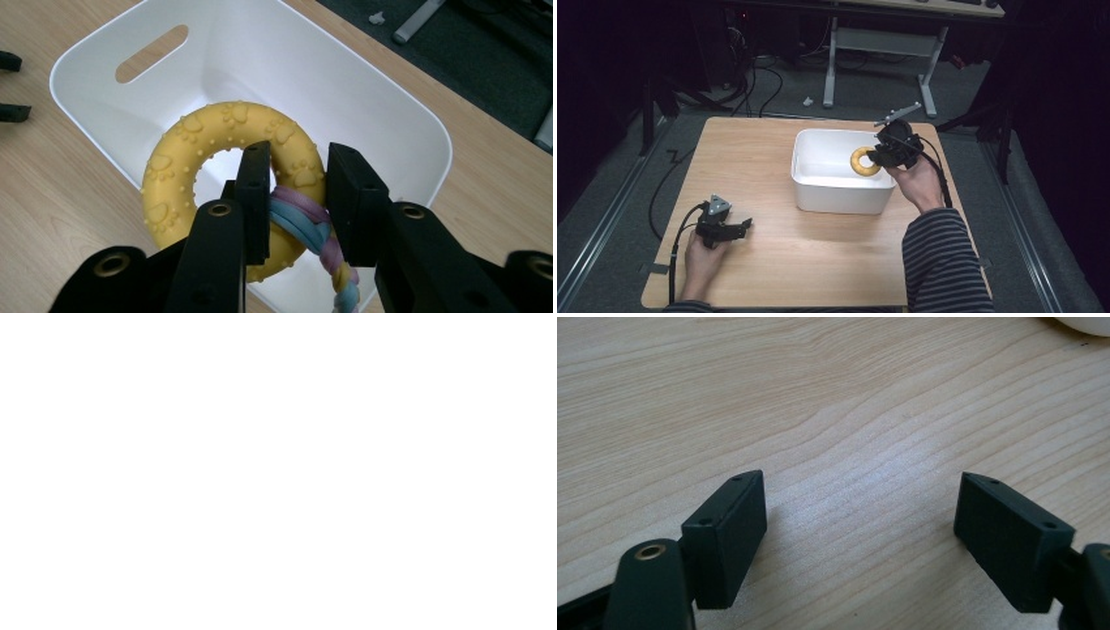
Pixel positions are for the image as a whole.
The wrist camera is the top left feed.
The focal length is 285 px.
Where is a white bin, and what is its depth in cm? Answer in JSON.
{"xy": [418, 118], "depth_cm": 22.0}
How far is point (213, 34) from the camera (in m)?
0.29
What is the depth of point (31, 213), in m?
0.29
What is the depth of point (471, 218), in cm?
34.7
